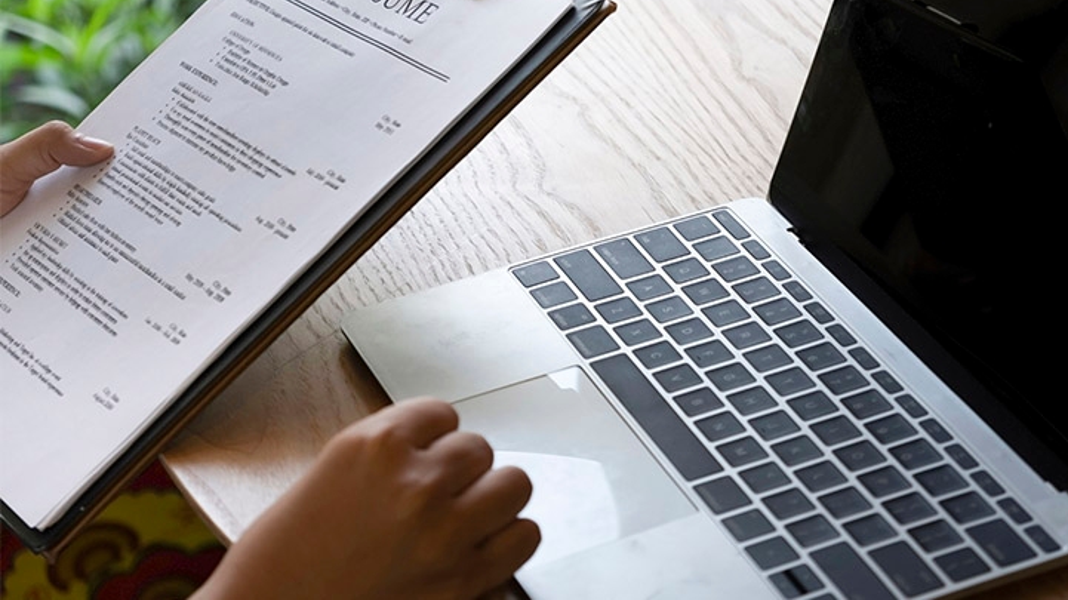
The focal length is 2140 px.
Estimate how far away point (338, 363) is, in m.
1.24
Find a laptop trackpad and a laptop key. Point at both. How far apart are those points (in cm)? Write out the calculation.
Laptop trackpad: pixel (573, 462), depth ≈ 115.0 cm
Laptop key: pixel (656, 417), depth ≈ 118.1 cm
Gap across the image ≈ 5.1 cm
Depth gap = 118.1 - 115.0 = 3.1 cm
Straight-line distance = √(gap across the image² + depth gap²) = √(5.1² + 3.1²) = 6.0 cm
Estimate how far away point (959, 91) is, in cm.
120.7
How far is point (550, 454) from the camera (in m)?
1.16
